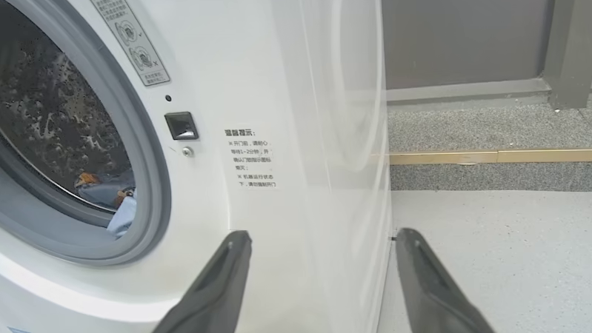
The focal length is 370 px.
camera distance difference the surface at x=10, y=66 vs the surface at x=324, y=183 = 20.7 cm
distance the surface at x=167, y=186 to the surface at x=10, y=66 = 35.7 cm
closer to camera (the surface at x=167, y=186 vs the surface at x=10, y=321) = The surface at x=167, y=186
distance from camera to the surface at x=591, y=243 = 70.6 cm
estimated depth of the surface at x=170, y=90 = 28.5 cm
the surface at x=591, y=243 to the surface at x=541, y=278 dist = 16.3 cm
depth of the surface at x=541, y=278 = 66.0 cm
